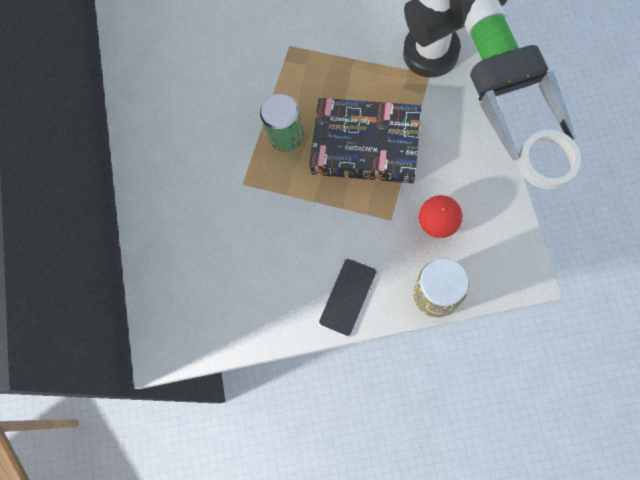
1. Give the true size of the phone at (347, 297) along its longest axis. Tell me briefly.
I make the phone at (347, 297) about 13.9 centimetres.
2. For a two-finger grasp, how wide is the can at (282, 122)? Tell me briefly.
About 6.9 centimetres.
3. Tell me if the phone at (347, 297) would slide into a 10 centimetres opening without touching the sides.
Yes
